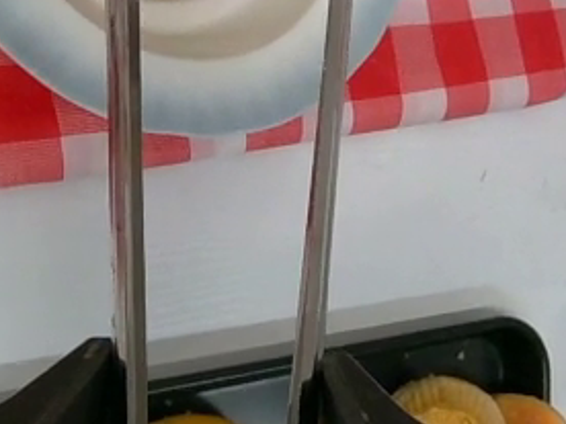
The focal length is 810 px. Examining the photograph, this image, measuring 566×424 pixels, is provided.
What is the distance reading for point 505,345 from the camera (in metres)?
0.459

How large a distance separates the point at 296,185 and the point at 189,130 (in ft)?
0.293

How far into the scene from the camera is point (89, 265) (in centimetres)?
34.8

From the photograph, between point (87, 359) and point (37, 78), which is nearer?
point (87, 359)

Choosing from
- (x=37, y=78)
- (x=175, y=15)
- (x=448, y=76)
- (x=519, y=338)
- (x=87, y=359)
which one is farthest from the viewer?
(x=519, y=338)

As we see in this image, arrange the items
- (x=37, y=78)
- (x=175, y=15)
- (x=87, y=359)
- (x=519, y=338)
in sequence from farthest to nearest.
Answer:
(x=519, y=338) > (x=175, y=15) > (x=37, y=78) > (x=87, y=359)

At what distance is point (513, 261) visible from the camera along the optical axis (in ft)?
1.536

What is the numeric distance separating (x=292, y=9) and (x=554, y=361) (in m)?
0.273

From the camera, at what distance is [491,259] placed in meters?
0.459

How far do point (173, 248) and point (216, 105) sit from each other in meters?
0.075

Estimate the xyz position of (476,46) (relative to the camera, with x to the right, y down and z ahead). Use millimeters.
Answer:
(100, -86, 430)

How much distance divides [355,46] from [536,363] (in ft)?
0.705

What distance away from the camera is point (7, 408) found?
0.349 ft

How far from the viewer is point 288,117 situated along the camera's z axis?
0.341 metres

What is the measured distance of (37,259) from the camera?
0.337 m

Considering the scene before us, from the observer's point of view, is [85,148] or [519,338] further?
[519,338]

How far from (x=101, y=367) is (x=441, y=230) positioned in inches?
13.04

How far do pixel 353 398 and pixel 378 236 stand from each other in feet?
1.019

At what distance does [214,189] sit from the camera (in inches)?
14.75

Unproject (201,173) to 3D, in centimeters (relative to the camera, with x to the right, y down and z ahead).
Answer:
(-3.7, -1.8, 37.1)

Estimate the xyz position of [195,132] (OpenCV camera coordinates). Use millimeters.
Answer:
(-35, -31, 321)

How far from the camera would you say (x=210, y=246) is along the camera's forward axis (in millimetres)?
375
